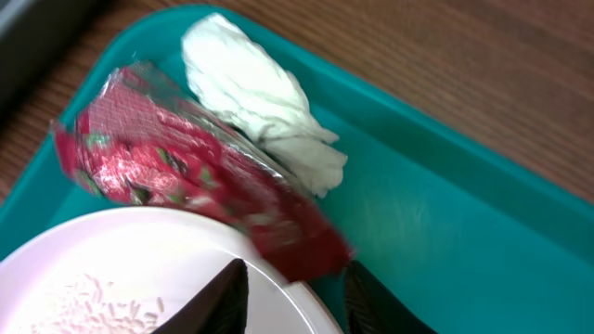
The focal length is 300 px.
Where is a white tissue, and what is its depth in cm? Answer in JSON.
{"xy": [251, 92], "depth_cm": 12.2}
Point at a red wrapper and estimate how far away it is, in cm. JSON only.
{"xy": [149, 153], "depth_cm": 12.7}
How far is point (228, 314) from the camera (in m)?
0.073
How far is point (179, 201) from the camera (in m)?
0.129
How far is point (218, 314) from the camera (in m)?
0.065
